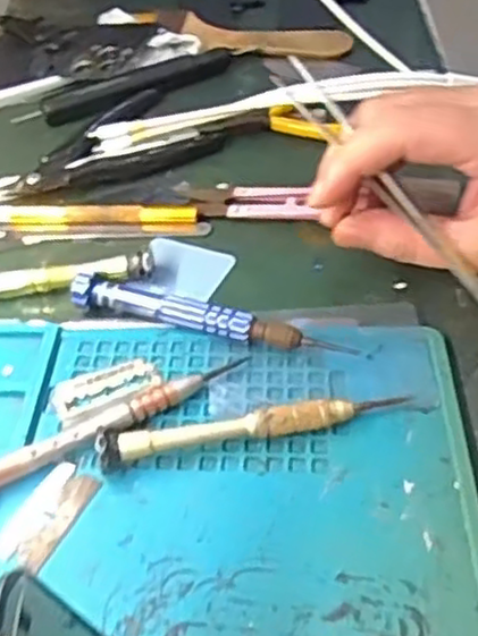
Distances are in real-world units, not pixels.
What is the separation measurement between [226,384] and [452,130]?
0.128 metres

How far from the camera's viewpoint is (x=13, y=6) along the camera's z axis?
573 mm

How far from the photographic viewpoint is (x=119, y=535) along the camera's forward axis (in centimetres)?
27.7

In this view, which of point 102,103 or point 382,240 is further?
point 102,103

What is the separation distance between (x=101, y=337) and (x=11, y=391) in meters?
0.044

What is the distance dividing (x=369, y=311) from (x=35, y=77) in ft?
0.915

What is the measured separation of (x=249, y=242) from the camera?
1.265 feet

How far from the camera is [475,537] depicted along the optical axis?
27.2 centimetres

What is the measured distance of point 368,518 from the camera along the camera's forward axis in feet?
0.911

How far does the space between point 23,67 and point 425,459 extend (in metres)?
0.360

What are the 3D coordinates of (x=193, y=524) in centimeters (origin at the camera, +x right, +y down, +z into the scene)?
(-1.6, 6.9, 27.9)

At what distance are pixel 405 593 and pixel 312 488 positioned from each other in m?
0.045

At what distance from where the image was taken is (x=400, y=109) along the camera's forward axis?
304mm

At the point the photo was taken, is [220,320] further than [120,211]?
No

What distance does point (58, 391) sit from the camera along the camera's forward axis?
0.317 m

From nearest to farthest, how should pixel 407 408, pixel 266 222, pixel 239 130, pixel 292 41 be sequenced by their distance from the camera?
pixel 407 408 < pixel 266 222 < pixel 239 130 < pixel 292 41

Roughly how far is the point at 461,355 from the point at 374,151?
0.089 m

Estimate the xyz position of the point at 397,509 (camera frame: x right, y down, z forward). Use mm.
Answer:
(52, 63, 279)

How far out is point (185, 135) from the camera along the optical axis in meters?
0.431

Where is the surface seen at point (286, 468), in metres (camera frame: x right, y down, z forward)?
(0.016, 0.053, 0.293)

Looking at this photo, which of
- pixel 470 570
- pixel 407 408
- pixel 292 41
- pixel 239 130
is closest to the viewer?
pixel 470 570

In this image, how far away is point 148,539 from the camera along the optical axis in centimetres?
27.5

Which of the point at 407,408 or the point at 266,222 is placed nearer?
the point at 407,408
